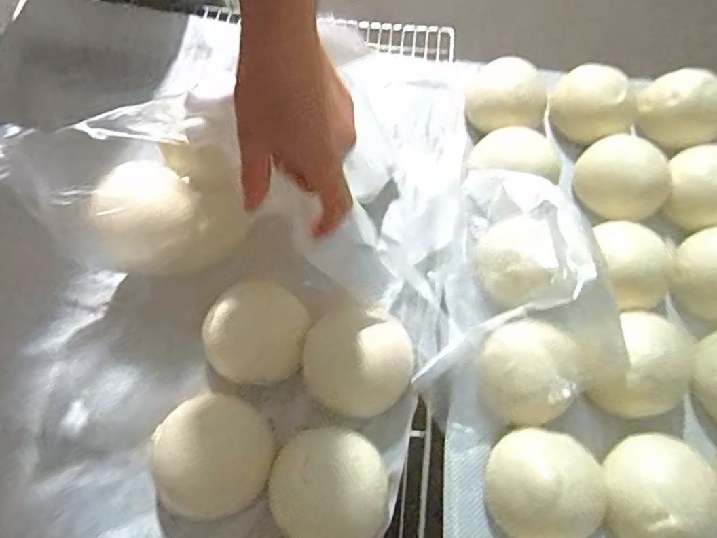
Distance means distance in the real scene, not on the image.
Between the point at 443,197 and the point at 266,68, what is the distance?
0.241m

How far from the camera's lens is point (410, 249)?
19.19 inches

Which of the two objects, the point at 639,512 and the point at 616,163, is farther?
the point at 616,163

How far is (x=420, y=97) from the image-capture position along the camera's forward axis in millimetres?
574

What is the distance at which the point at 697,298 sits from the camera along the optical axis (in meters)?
0.491

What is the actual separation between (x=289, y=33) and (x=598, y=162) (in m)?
0.371

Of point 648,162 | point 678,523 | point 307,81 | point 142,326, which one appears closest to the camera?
point 307,81

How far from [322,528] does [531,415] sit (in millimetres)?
179

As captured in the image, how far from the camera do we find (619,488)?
39.2 centimetres

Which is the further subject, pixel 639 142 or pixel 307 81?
pixel 639 142

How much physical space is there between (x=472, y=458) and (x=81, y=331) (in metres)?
0.346

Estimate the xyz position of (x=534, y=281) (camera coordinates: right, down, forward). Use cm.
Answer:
(14.5, 1.0, 43.6)

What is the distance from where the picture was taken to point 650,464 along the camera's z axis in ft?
1.292

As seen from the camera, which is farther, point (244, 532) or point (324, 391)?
point (324, 391)

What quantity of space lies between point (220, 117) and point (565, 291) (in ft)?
0.947

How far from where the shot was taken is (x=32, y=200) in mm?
352

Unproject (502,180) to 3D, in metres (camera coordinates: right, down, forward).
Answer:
(0.127, -0.078, 0.468)

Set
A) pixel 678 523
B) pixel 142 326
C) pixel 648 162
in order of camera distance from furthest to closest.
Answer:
pixel 648 162
pixel 142 326
pixel 678 523

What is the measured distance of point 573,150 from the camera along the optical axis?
0.561 meters

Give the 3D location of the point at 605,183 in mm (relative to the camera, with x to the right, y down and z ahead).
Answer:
(249, -86, 532)

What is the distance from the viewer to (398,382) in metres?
0.411

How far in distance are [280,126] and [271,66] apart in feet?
0.110

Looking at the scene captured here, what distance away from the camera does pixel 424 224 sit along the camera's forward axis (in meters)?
0.503
